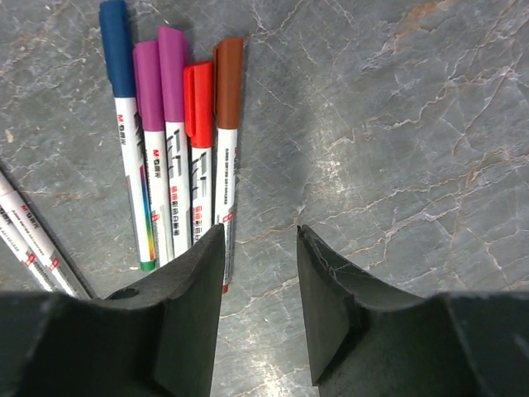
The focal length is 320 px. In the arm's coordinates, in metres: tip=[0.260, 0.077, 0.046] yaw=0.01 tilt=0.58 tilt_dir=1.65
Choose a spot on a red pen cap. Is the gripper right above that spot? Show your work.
Red pen cap: pixel (197, 74)
Spot straight below the gripper: (264, 208)
Offset right in the image: about -0.030 m
Offset up in the image: about 0.071 m
Image right, in the arm's axes = (cos(yaw), sin(yaw)) = (cos(0.01), sin(0.01)) = (1.000, 0.010)
Image up, in the arm's axes = (-sin(yaw), cos(yaw)) = (-0.010, 1.000)
Move = offset right * image right + offset up * image up = -0.030 * (1.000, 0.010) + 0.071 * (-0.010, 1.000) = (-0.031, 0.071) m
New position = tip + move = (0.260, 0.077) + (-0.031, 0.071) = (0.229, 0.148) m
Distance to move = sqrt((-0.031)^2 + 0.071^2) = 0.077 m
Lined up (within 0.02 m)? 0.077 >= 0.02, so no
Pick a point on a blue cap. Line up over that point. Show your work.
Blue cap: pixel (112, 14)
Spot straight below the gripper: (264, 208)
Offset right in the image: about -0.067 m
Offset up in the image: about 0.097 m
Image right, in the arm's axes = (cos(yaw), sin(yaw)) = (cos(0.01), sin(0.01)) = (1.000, 0.010)
Image up, in the arm's axes = (-sin(yaw), cos(yaw)) = (-0.010, 1.000)
Move = offset right * image right + offset up * image up = -0.067 * (1.000, 0.010) + 0.097 * (-0.010, 1.000) = (-0.068, 0.096) m
New position = tip + move = (0.260, 0.077) + (-0.068, 0.096) = (0.192, 0.173) m
Distance to move = sqrt((-0.068)^2 + 0.096^2) = 0.118 m
Already lined up (within 0.02 m)? 0.118 >= 0.02, so no
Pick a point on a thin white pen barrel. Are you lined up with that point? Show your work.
Thin white pen barrel: pixel (175, 130)
Spot straight below the gripper: (264, 208)
Offset right in the image: about -0.043 m
Offset up in the image: about 0.045 m
Image right, in the arm's axes = (cos(yaw), sin(yaw)) = (cos(0.01), sin(0.01)) = (1.000, 0.010)
Image up, in the arm's axes = (-sin(yaw), cos(yaw)) = (-0.010, 1.000)
Move = offset right * image right + offset up * image up = -0.043 * (1.000, 0.010) + 0.045 * (-0.010, 1.000) = (-0.043, 0.045) m
New position = tip + move = (0.260, 0.077) + (-0.043, 0.045) = (0.217, 0.122) m
Distance to move = sqrt((-0.043)^2 + 0.045^2) = 0.062 m
Lined up (within 0.02 m)? 0.062 >= 0.02, so no
